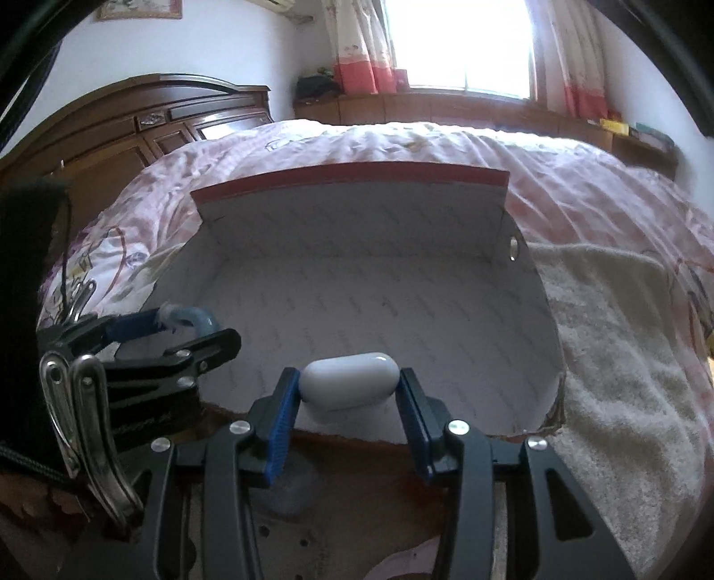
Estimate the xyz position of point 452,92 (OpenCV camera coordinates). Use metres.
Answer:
(0.884, -1.762, 1.620)

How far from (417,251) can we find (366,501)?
193 mm

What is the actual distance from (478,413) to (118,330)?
0.786ft

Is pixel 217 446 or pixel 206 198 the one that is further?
pixel 206 198

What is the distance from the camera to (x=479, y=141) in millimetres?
408

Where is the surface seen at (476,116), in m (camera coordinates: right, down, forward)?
(1.042, -1.506, 1.603)

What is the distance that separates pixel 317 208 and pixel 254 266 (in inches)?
3.78

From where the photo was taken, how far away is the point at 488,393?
0.14m

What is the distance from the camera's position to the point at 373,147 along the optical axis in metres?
0.41

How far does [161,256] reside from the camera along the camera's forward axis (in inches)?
13.08

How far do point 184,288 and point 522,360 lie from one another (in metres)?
0.28

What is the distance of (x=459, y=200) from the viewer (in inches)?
7.03

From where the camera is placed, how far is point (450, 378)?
0.16m

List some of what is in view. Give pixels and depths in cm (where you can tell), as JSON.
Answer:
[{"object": "dark wooden headboard", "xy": [156, 120], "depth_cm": 78.7}, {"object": "white rounded case", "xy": [348, 379], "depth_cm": 10.4}, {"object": "box", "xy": [352, 178], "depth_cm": 18.5}, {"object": "cream fleece blanket", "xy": [625, 357]}]

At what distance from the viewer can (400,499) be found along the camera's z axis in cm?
11.5

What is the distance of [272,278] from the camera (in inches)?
9.71

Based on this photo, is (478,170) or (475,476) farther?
(478,170)

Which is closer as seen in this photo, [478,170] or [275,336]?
[478,170]
